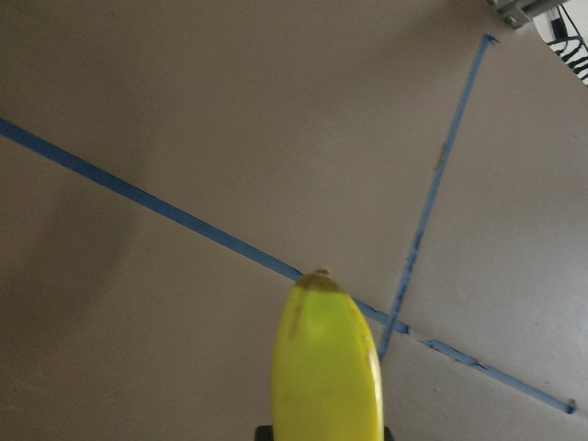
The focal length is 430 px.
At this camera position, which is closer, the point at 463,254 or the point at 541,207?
the point at 463,254

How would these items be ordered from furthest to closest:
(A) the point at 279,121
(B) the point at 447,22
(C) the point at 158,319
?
1. (B) the point at 447,22
2. (A) the point at 279,121
3. (C) the point at 158,319

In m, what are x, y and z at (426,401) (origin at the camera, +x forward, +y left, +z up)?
(0.427, -0.132, -0.179)

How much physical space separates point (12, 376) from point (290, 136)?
270 millimetres

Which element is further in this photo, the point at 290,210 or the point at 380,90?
the point at 380,90

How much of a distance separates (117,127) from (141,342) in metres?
0.159

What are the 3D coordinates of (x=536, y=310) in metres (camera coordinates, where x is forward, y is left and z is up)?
(0.503, -0.285, -0.103)

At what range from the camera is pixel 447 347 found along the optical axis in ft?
1.449

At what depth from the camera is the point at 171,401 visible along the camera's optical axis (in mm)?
322

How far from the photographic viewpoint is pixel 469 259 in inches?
18.09

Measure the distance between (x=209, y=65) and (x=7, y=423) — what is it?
0.954ft

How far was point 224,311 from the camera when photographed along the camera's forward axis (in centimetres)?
34.2

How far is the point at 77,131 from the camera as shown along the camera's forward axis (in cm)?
30.0

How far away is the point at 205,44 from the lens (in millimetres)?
341

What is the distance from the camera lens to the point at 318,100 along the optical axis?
0.384 meters

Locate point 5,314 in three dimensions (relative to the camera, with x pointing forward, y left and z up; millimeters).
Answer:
(279, 189, -60)

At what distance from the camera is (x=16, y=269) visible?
0.282 metres

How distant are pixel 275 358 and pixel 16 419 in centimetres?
24.0

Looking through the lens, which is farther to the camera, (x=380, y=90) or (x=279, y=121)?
(x=380, y=90)

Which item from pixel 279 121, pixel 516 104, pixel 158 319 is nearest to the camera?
pixel 158 319

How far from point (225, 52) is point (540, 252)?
423mm

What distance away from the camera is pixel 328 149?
15.26 inches

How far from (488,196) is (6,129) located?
0.450 meters
